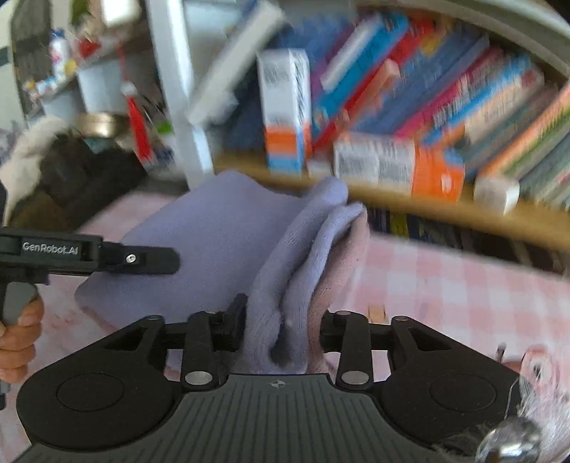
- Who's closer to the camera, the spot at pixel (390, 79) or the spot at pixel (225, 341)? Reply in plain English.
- I'd say the spot at pixel (225, 341).
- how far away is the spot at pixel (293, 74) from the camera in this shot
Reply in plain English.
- Roughly 24.2cm.
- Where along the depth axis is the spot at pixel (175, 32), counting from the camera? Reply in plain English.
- Maybe 22.6cm.
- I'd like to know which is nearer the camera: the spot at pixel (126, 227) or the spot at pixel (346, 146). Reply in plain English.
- It looks like the spot at pixel (346, 146) is nearer.
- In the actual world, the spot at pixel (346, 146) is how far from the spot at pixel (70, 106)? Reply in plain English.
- Just about 99.5cm.
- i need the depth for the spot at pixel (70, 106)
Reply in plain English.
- Somewhere near 66.7cm.
